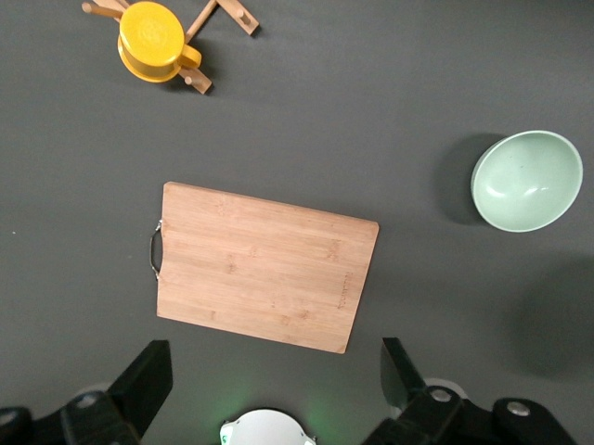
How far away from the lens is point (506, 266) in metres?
0.558

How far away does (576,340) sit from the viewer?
588 millimetres

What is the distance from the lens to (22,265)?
618 millimetres

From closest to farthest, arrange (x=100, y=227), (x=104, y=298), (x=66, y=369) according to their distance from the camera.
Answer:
(x=100, y=227), (x=104, y=298), (x=66, y=369)

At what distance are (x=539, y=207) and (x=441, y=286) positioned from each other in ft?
0.593

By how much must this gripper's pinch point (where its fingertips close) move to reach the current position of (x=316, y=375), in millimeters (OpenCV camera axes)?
(41, 205, 480)

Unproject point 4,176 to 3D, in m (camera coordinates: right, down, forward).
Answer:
(-0.472, -0.080, 0.570)

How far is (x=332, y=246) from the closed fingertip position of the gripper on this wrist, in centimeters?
39.8

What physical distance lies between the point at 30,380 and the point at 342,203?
2.282 feet

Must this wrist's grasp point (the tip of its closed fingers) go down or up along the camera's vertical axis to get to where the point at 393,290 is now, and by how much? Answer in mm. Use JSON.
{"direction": "down", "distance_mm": 42}

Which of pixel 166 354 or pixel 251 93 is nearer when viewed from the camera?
pixel 166 354

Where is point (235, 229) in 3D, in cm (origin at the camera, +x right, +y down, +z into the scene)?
(-10.0, 0.5, 56.0)

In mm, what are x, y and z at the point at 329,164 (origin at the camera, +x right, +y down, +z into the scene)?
(44, -91, 530)

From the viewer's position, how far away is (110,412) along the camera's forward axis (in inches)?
3.92

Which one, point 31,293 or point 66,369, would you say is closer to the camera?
point 31,293

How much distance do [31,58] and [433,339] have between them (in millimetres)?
756

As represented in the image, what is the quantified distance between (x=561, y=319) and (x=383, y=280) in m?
0.298

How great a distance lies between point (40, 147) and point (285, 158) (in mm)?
381

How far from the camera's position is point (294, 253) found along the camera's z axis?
1.853 feet

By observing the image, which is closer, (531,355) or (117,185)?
(117,185)

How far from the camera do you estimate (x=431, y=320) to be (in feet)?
1.954

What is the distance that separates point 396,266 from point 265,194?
9.28 inches

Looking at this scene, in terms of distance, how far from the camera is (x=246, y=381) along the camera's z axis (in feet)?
2.162

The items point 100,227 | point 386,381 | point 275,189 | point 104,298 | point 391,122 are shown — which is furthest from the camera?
point 104,298

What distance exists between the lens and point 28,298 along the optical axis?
2.092ft

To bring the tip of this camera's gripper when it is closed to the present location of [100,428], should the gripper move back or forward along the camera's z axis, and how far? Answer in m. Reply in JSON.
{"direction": "back", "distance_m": 0.076}

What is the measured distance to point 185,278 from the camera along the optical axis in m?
0.595
